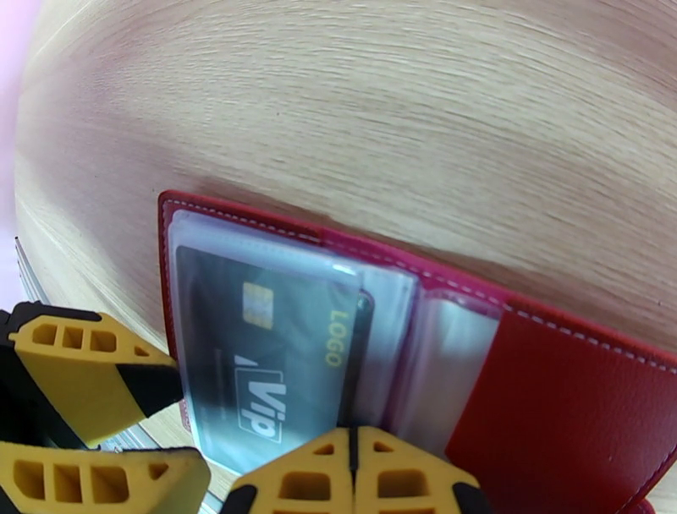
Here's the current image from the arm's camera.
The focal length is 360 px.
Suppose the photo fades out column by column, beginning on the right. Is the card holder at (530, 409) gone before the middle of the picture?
Yes.

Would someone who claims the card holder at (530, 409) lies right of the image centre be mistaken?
No.

